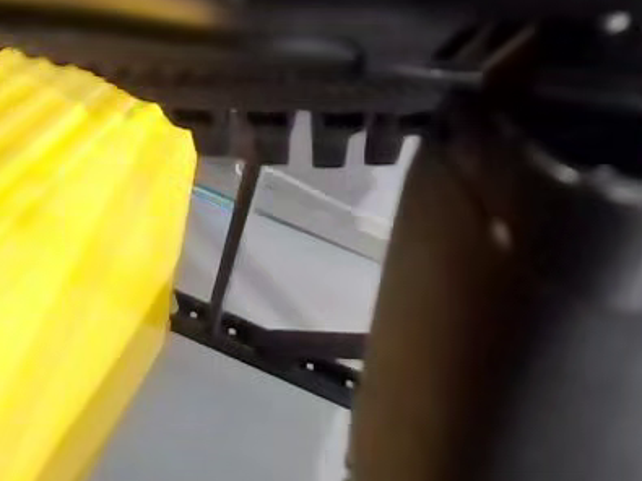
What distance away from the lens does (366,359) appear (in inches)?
2.74

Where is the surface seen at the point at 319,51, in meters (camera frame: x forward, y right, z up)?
(0.051, 0.000, 0.020)

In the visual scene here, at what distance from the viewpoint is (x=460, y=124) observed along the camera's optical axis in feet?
0.169

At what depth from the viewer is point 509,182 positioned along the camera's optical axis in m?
0.044

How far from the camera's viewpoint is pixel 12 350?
220mm

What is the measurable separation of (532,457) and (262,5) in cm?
5.1

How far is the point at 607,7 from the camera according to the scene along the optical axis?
0.047m

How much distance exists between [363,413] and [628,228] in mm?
43

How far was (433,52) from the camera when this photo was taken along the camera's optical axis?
0.171 feet

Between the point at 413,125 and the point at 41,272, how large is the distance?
0.670 ft

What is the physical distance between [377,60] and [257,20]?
1.4 cm

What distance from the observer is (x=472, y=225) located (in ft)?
0.157

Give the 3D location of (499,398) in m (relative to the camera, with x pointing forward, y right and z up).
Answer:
(0.048, 0.017, -0.015)

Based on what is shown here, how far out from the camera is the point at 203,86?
0.060m

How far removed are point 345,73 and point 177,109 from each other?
32 millimetres

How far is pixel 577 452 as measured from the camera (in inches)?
1.89

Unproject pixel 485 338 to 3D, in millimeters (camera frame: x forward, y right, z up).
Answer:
(47, 15, -9)

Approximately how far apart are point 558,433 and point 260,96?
50 millimetres
